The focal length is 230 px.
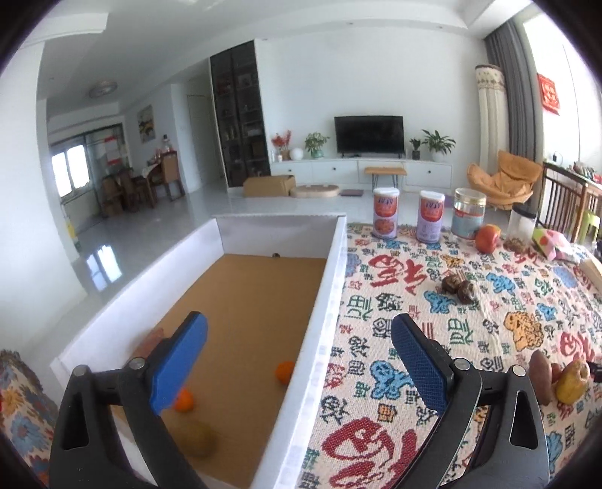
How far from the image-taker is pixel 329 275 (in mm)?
280

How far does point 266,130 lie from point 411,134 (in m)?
1.870

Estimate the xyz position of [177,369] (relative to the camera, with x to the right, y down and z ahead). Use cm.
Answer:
(-4.8, 4.8, 7.5)

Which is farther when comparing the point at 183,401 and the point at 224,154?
the point at 224,154

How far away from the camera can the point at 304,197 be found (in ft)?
8.880

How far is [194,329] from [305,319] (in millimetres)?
265

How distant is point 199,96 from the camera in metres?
3.646

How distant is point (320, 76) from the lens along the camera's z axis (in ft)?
7.773

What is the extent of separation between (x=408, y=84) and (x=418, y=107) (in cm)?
31.9

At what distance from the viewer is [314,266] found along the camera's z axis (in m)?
0.473

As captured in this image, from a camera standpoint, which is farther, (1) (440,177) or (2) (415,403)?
(1) (440,177)

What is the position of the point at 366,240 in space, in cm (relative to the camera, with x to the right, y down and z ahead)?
(16.7, -2.0, 55.0)

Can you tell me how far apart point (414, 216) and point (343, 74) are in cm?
197.8

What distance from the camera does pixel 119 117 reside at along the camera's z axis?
3.590 meters

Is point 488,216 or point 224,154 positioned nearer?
point 488,216

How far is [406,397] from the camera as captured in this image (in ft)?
0.683

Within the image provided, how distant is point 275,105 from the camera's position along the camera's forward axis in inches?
107.10

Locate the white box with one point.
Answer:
[331,301]
